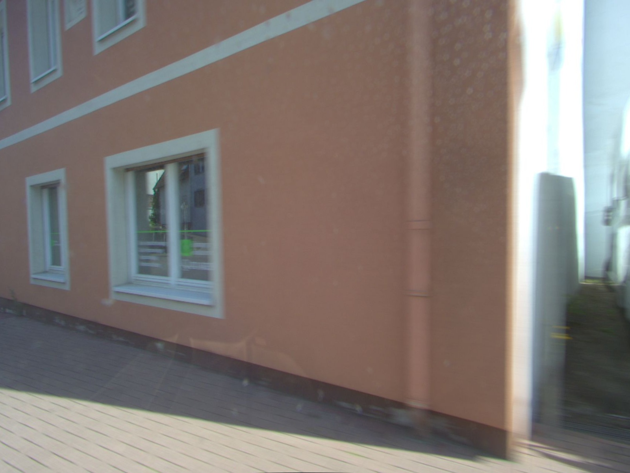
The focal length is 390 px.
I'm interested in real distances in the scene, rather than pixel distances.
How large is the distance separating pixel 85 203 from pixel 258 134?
326 centimetres

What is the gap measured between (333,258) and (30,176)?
238 inches

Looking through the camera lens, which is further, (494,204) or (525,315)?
(525,315)

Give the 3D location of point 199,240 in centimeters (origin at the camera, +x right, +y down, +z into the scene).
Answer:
(-115, 4, 379)

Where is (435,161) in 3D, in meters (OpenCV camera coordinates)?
(0.88, -0.53, 2.87)

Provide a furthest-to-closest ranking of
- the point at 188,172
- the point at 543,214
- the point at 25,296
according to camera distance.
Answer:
the point at 543,214
the point at 25,296
the point at 188,172

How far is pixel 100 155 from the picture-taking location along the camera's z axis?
4877 mm

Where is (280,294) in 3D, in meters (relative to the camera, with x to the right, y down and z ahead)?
(-0.29, 0.46, 3.19)

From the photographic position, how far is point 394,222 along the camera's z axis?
262 cm

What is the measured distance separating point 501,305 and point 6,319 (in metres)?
7.79

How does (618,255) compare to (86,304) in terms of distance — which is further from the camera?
(86,304)

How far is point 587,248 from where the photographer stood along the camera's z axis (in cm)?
283

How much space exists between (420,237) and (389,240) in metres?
0.21

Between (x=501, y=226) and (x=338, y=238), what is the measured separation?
2865 mm

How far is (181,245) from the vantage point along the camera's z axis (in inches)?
157

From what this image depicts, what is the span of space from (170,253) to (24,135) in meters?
4.53

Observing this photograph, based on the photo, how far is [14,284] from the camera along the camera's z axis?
22.6 feet

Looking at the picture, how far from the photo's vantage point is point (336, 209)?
2791 mm

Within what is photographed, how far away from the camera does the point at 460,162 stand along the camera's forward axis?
282cm

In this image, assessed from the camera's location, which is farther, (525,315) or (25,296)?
(25,296)

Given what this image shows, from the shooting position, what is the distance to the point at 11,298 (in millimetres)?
6967

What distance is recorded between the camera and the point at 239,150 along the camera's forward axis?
3437mm

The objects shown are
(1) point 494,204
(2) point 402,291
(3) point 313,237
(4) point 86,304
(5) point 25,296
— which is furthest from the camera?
(5) point 25,296
